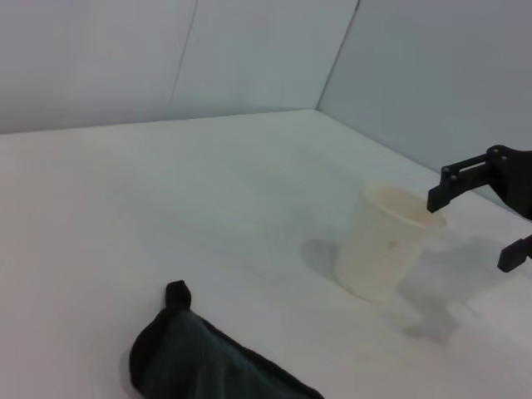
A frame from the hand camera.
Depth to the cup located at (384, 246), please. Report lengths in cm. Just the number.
38.1
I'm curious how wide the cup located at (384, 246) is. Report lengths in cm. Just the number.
5.7
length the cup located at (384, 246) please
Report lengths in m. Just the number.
0.098
